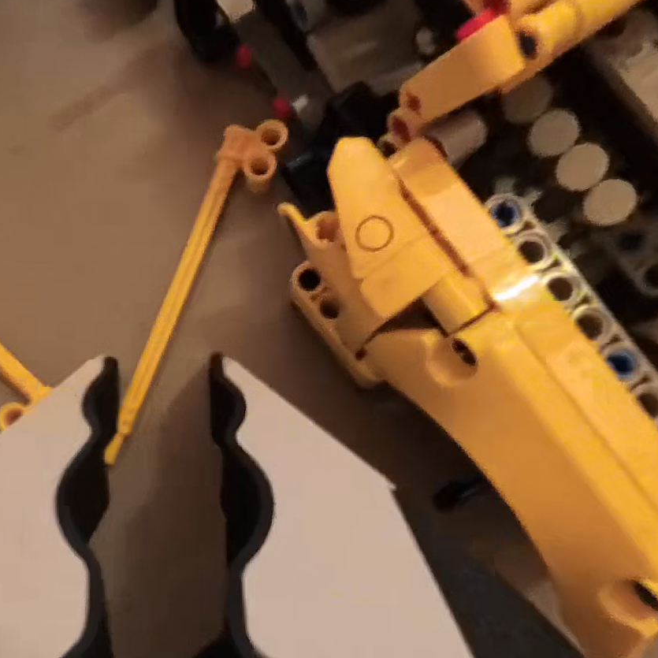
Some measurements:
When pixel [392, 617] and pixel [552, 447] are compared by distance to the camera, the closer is pixel [392, 617].
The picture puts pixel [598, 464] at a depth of 11 cm.
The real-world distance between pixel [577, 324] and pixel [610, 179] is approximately 3 cm.
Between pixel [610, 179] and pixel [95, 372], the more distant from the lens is pixel [610, 179].
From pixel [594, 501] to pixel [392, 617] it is 5 cm.
